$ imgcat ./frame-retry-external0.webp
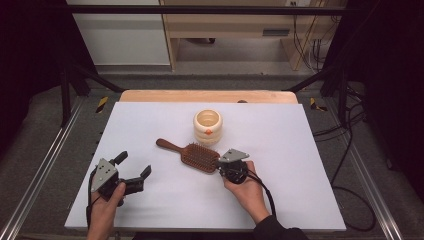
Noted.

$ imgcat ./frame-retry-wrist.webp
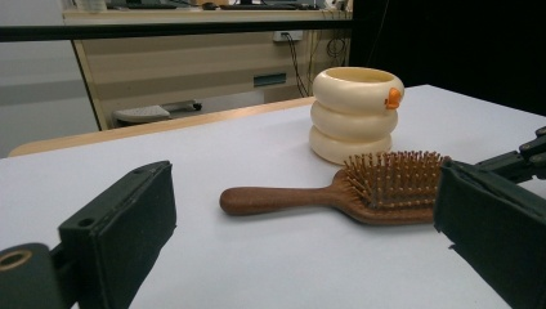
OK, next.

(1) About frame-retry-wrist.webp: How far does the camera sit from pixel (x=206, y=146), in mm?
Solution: ~370 millimetres
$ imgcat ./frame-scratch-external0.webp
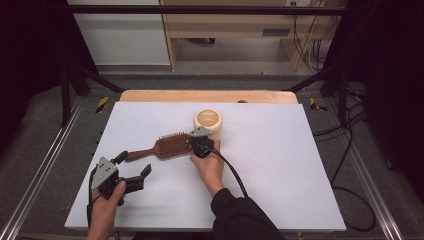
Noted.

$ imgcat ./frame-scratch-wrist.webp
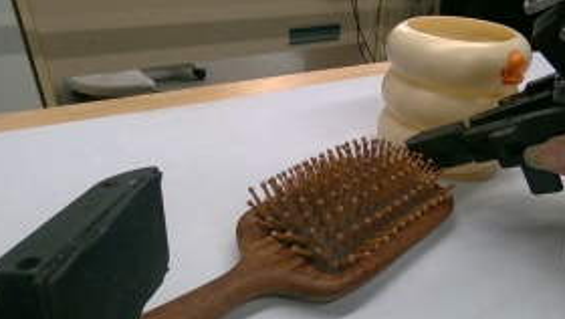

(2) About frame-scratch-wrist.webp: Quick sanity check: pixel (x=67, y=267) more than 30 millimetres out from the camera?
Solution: yes
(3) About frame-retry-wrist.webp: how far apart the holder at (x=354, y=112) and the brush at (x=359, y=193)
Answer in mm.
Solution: ~91 millimetres
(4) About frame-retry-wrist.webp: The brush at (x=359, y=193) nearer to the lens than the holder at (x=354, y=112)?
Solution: yes
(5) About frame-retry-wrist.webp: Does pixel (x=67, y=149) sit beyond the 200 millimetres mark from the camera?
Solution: yes
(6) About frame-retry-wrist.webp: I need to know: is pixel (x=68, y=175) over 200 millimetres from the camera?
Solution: yes
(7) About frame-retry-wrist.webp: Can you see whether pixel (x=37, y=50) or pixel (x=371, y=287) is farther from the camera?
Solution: pixel (x=37, y=50)
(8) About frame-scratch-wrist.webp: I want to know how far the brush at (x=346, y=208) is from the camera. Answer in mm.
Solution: ~230 millimetres
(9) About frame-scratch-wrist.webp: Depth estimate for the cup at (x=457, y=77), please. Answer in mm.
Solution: ~274 millimetres
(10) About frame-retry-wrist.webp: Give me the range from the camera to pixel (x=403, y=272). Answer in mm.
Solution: ~199 millimetres
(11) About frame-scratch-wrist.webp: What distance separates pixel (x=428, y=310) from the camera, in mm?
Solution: ~209 millimetres
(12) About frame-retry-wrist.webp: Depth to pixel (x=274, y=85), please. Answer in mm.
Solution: ~1642 millimetres
